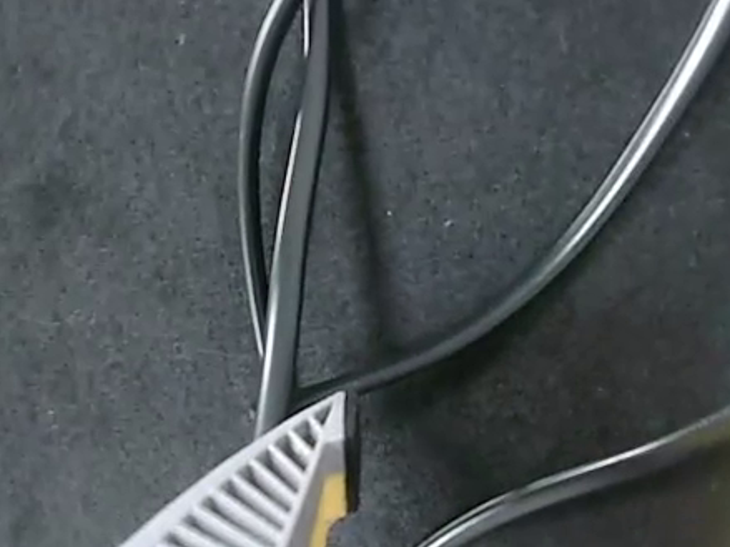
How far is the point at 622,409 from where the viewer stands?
122 millimetres

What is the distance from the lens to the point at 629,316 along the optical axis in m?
0.122

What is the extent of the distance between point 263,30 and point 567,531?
0.334 feet

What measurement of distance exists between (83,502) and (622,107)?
12.6 centimetres

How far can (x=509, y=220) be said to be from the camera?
0.424ft

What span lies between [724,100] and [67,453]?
0.137 m

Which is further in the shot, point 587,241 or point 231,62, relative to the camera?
point 231,62

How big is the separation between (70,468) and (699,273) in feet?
0.406

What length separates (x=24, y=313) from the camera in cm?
15.8

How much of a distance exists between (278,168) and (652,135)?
6.6cm

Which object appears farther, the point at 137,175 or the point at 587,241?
the point at 137,175

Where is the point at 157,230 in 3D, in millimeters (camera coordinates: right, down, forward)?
(-41, -8, 150)

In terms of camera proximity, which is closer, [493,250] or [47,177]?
[493,250]

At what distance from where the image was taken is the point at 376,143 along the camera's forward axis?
0.137m

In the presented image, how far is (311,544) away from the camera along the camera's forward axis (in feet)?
0.328

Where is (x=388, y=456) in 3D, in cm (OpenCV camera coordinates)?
(0.4, 3.2, 13.3)

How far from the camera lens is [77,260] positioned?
6.11 inches

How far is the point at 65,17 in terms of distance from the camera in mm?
159

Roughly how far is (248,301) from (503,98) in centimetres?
5.9

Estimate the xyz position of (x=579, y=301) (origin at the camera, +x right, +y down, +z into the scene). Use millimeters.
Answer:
(36, 5, 125)

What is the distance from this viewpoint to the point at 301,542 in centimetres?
9.7
